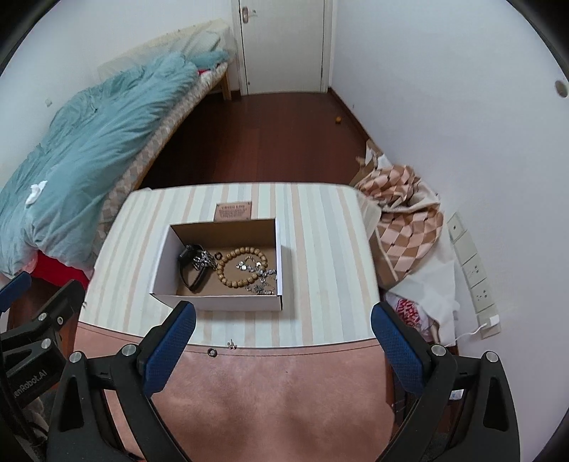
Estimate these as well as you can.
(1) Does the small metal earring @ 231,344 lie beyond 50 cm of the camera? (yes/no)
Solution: No.
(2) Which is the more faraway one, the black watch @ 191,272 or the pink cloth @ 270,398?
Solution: The black watch is further.
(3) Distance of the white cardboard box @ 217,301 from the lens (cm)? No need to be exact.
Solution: Its depth is about 27 cm.
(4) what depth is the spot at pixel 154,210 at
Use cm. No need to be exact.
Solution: The spot at pixel 154,210 sits about 43 cm away.
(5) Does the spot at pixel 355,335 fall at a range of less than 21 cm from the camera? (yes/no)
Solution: No.
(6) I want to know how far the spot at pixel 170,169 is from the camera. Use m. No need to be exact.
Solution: Looks like 1.23 m.
